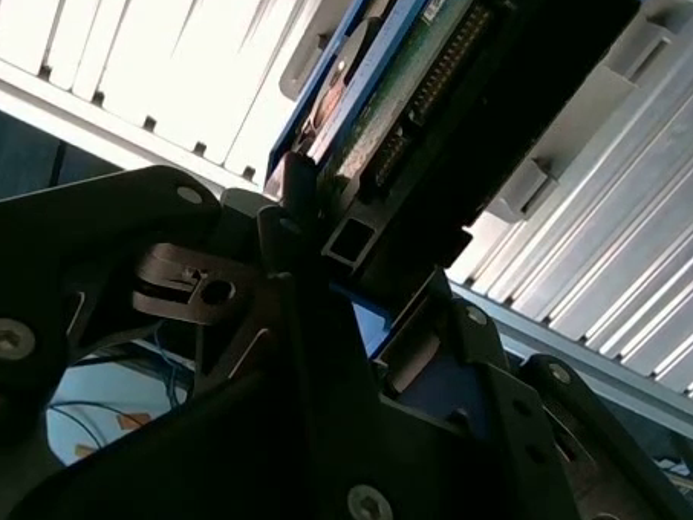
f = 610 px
Roughly how far is point (54, 496) from the disk seen at (473, 39) in the actual scene?
Options: 3.8 inches | 2.4 inches
Answer: 3.8 inches
distance camera the disk seen at (473, 39)
Options: 4.3 inches | 0.9 inches | 0.4 inches | 2.0 inches
Answer: 4.3 inches
Please compare point (83, 112) and point (404, 421) and say which is nearer to the camera.
Options: point (404, 421) | point (83, 112)
Answer: point (404, 421)
I'm trying to tell which is farther from the camera, point (335, 494) or point (46, 225).
Options: point (46, 225) | point (335, 494)
Answer: point (46, 225)
